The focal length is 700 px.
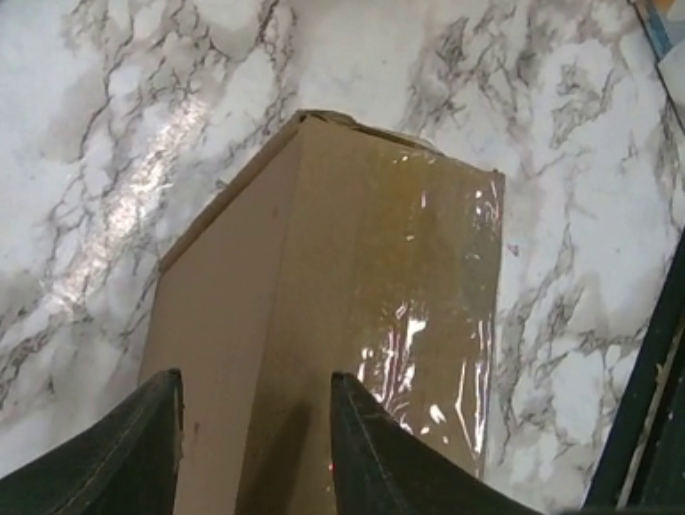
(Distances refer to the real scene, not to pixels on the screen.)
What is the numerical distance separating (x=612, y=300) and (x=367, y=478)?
1.320 ft

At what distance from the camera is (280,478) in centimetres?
15.1

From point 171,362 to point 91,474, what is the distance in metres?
0.168

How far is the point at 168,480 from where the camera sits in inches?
4.78

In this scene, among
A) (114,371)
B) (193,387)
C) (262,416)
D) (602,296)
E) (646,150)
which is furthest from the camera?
(646,150)

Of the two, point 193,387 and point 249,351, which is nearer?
point 249,351

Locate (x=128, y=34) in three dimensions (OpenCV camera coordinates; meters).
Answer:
(-0.112, -0.116, 0.363)

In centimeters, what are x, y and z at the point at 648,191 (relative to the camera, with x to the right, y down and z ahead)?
(20.7, -4.4, 49.4)

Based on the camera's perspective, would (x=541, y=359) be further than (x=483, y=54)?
No

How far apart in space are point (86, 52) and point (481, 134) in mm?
237

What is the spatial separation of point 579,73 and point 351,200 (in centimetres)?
37.1

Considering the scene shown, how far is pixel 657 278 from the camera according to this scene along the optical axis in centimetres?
47.7

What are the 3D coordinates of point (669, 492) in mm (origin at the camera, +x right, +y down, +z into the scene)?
(202, 146, 438)

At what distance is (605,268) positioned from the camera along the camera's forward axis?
461mm

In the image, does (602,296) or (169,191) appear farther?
(602,296)

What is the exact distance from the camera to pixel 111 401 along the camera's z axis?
1.026 ft

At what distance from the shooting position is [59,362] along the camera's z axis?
308mm

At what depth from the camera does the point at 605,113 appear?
1.627 feet

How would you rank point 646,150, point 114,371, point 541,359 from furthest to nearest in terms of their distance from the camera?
point 646,150 → point 541,359 → point 114,371

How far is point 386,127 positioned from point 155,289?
6.74 inches

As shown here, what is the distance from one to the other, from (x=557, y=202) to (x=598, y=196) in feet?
0.116

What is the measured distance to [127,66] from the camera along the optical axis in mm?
358

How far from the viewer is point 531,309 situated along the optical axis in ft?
1.402
